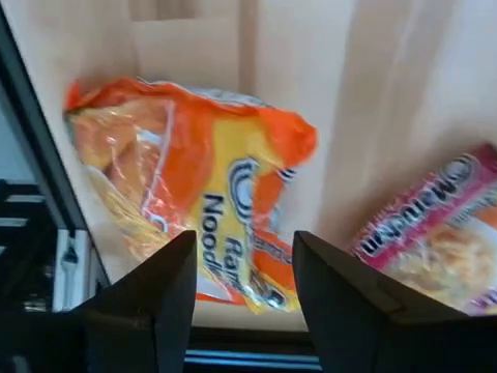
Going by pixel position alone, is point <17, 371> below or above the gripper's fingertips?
below

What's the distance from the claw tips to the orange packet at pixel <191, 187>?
4cm

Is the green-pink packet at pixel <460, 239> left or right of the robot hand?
right

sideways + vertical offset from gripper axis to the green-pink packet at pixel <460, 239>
11cm right; 2cm down

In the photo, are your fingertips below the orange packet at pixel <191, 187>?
yes

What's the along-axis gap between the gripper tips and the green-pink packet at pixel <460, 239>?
4cm

